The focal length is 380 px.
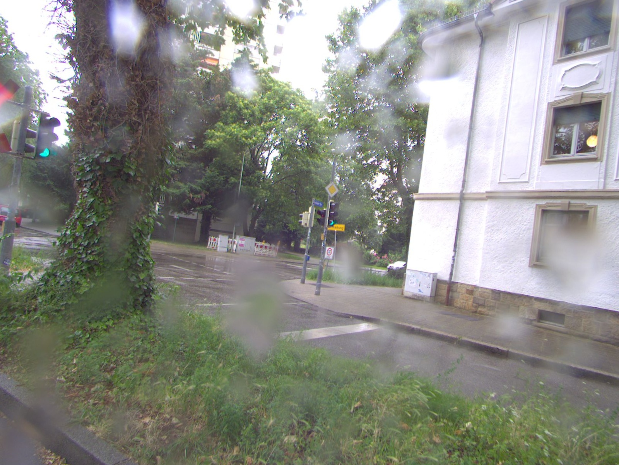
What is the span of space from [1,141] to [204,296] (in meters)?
4.88

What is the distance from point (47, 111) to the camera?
711 cm

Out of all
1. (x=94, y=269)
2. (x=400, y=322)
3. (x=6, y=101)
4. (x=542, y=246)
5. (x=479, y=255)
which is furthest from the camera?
(x=479, y=255)

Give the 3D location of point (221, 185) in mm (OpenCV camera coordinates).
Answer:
(-7564, -3893, 33150)

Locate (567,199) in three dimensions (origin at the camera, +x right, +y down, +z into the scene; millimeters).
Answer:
(7369, -900, 10667)

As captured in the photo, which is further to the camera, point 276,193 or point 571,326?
point 276,193

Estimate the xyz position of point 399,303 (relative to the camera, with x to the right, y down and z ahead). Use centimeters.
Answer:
(300, 228, 1251)

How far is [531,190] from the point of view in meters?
11.4

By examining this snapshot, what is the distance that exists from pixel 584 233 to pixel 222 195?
28.6 metres

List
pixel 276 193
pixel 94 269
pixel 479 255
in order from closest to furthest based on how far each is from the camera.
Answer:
pixel 94 269 < pixel 479 255 < pixel 276 193

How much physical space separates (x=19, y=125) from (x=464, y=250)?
489 inches

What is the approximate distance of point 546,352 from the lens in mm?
7671

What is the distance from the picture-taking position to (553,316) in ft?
35.0

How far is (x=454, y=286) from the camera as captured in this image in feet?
43.2

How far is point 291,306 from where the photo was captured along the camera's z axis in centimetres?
1024

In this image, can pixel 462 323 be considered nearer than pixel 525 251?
Yes

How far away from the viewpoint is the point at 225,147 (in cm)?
3275

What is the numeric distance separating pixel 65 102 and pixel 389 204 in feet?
56.4

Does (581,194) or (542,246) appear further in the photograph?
(542,246)

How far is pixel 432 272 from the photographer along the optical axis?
45.8 feet

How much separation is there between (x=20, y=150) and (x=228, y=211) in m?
29.5

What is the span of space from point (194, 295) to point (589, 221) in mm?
10694

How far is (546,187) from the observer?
1107cm
